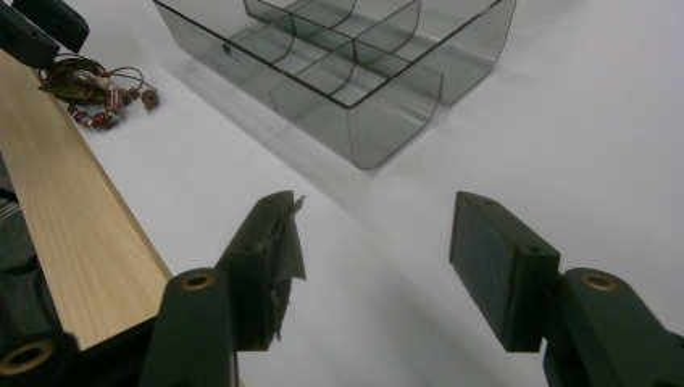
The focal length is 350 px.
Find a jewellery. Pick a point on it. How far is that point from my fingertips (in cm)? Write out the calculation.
Where the fingertips would meet: at (369, 213), depth: about 11.2 cm
Jewellery: at (76, 81), depth: about 23.1 cm
Ahead = object depth - fingertip depth = 23.1 - 11.2 = 11.9 cm
Right of the fingertips: about -18.5 cm
Down from the fingertips: about -8.1 cm
Total distance = sqrt(ahead^2 + right^2 + down^2) = sqrt(11.9^2 + (-18.5)^2 + (-8.1)^2) = 23.4 cm
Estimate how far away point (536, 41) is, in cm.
22.2
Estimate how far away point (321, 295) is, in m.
0.138
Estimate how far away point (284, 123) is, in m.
0.203
